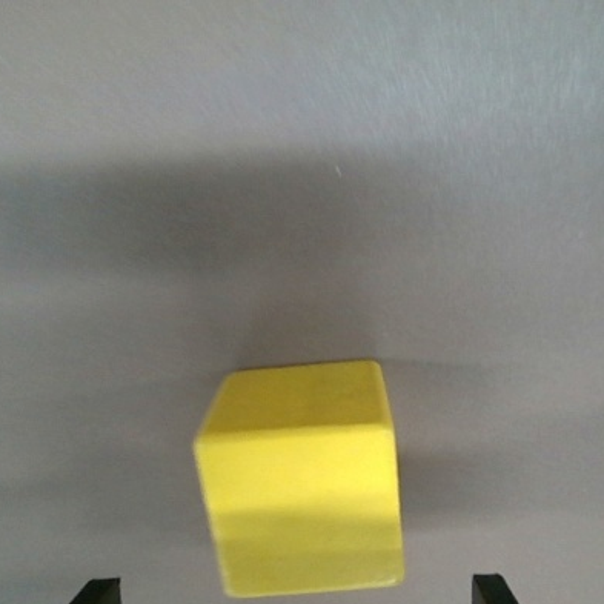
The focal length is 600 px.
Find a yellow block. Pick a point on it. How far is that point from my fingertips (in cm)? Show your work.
Where the fingertips would meet: at (298, 587), depth ≈ 16.4 cm
Yellow block: at (303, 480), depth ≈ 15.7 cm
Ahead = object depth - fingertip depth = 15.7 - 16.4 = -0.7 cm
Right of the fingertips ≈ 0.2 cm
Down from the fingertips ≈ -3.1 cm
Distance = √(ahead² + right² + down²) = √((-0.7)² + 0.2² + (-3.1)²) = 3.2 cm
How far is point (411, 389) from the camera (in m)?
0.196
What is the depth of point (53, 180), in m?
0.173
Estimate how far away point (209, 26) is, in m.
0.159
